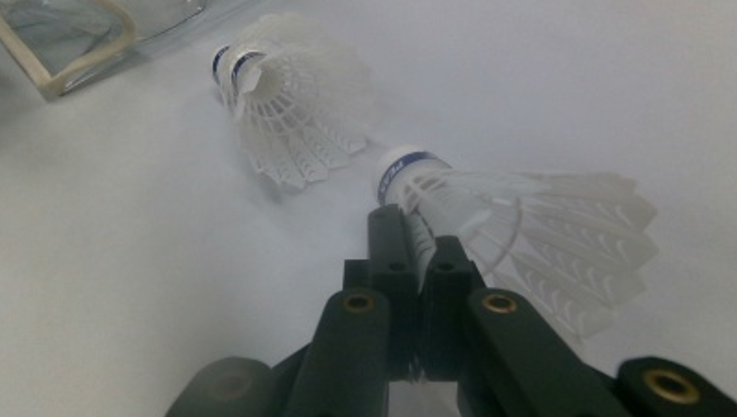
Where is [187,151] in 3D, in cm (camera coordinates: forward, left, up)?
(20.9, 9.4, 3.0)

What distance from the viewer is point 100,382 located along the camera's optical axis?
14.3cm

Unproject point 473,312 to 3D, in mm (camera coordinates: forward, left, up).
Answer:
(70, -18, -18)

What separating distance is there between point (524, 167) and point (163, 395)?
0.166 m

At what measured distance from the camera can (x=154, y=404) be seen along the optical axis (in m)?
0.135

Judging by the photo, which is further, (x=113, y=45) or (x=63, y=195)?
(x=113, y=45)

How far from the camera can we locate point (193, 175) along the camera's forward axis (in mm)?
198

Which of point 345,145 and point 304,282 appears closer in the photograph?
point 304,282

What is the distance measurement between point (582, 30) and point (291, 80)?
16.6 centimetres

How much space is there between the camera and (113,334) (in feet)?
0.501

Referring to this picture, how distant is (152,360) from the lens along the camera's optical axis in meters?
0.145

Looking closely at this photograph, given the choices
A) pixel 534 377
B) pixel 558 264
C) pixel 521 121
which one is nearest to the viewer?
pixel 534 377

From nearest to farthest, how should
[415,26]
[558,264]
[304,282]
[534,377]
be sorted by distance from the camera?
[534,377] → [558,264] → [304,282] → [415,26]

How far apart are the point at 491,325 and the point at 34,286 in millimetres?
196

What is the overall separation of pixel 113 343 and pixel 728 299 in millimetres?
218

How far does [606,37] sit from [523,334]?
222mm

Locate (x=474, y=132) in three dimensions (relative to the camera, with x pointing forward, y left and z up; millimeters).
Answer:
(191, -51, 36)

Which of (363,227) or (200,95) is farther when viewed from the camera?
(200,95)

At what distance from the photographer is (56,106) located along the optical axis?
0.248 meters

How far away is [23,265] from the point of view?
7.03 inches

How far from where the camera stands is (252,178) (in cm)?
19.2

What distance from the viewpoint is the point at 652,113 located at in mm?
185
